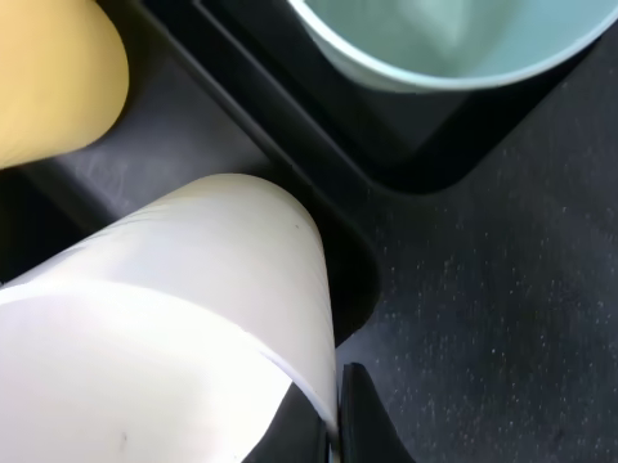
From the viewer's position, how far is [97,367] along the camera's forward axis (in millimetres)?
116

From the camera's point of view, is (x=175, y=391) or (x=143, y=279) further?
(x=175, y=391)

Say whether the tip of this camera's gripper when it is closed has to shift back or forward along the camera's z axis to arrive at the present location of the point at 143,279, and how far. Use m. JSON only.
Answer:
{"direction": "back", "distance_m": 0.028}

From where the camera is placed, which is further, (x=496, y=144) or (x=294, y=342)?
(x=496, y=144)

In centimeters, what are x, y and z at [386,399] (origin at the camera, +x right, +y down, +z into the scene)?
(3.5, 7.5, 18.5)

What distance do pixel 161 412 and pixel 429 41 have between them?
148 mm

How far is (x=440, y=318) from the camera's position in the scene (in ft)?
0.574

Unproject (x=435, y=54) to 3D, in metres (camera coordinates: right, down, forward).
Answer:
(0.046, -0.063, 0.148)

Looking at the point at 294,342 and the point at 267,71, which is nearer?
the point at 294,342

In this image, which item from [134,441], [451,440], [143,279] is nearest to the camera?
[143,279]

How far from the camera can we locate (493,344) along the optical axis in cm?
17.7

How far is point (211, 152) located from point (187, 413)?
3.54 inches

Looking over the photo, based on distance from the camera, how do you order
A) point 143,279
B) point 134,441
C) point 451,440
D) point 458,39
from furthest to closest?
point 451,440
point 458,39
point 134,441
point 143,279

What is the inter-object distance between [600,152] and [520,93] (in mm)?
41

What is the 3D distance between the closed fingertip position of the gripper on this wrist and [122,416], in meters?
0.061

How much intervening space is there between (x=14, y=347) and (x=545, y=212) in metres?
0.177

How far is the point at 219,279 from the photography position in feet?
0.251

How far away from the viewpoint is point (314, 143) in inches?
6.20

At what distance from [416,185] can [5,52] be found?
127 millimetres

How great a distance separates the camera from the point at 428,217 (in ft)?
0.537

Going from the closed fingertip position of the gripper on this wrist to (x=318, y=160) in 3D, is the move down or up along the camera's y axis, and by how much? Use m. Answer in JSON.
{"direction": "up", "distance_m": 0.057}

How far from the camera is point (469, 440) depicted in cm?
18.9

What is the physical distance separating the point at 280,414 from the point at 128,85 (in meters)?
0.131

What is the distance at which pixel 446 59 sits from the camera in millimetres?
148

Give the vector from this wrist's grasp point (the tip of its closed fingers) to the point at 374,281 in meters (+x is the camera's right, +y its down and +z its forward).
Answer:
(0.020, -0.010, 0.073)

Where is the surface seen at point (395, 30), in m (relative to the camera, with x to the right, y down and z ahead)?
(0.031, -0.071, 0.147)

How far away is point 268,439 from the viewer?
0.217 ft
